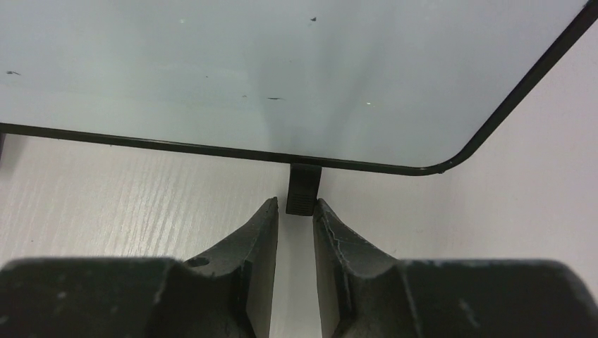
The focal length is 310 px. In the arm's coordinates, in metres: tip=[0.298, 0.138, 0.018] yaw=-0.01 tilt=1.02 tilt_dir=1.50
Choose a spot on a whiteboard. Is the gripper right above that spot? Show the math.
Whiteboard: pixel (370, 81)
Spot straight below the gripper: (292, 204)
Gap right in the image ≈ 0.024 m
Gap up in the image ≈ 0.042 m
Image right, in the arm's axes = (cos(yaw), sin(yaw)) = (cos(-0.01), sin(-0.01)) = (1.000, -0.010)
Image up, in the arm's axes = (-sin(yaw), cos(yaw)) = (0.010, 1.000)
Move = gap right * image right + gap up * image up = 0.024 * (1.000, -0.010) + 0.042 * (0.010, 1.000) = (0.024, 0.042) m
Goal = tip + move = (0.298, 0.138) + (0.024, 0.042) = (0.322, 0.180) m
Length of the move = sqrt(0.024^2 + 0.042^2) = 0.048 m
Lined up (within 0.02 m)? 0.048 >= 0.02, so no
